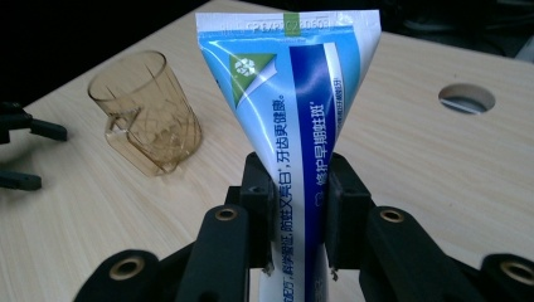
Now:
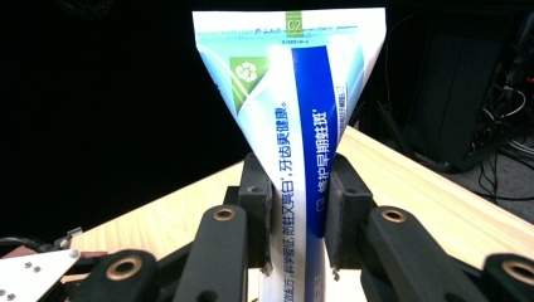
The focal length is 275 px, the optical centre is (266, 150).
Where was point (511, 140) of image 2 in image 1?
[404, 20]
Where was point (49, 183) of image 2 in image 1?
out of view
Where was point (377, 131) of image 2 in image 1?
hidden
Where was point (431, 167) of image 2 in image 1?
hidden
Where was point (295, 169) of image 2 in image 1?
moved
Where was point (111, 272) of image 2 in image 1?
on the gripper
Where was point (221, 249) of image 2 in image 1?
on the gripper
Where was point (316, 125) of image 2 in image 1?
moved
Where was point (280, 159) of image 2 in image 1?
moved
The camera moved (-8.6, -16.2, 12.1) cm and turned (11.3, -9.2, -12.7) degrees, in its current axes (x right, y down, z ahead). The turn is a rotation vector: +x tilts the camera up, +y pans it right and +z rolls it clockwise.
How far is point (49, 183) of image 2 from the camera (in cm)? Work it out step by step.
Match in image 1: out of view, so can't triangulate
Estimated depth ≈ 87.9 cm
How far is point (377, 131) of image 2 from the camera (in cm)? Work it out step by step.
Match in image 1: hidden, so can't triangulate
Estimated depth ≈ 140.3 cm
